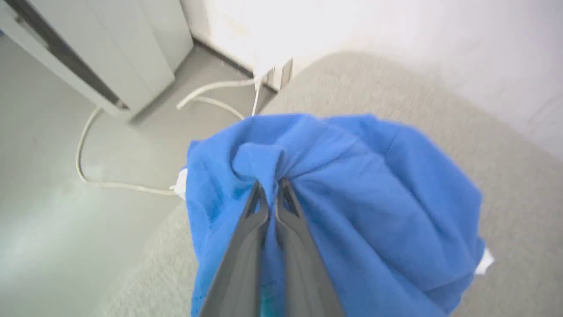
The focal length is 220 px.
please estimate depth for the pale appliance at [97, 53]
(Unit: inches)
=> 16.9 in
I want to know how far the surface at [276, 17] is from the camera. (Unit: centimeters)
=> 46.0 cm
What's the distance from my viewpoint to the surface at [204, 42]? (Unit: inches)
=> 27.4 in
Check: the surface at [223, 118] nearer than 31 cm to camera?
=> nope
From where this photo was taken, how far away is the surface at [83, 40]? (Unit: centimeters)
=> 39.4 cm
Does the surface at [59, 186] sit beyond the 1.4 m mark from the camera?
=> nope
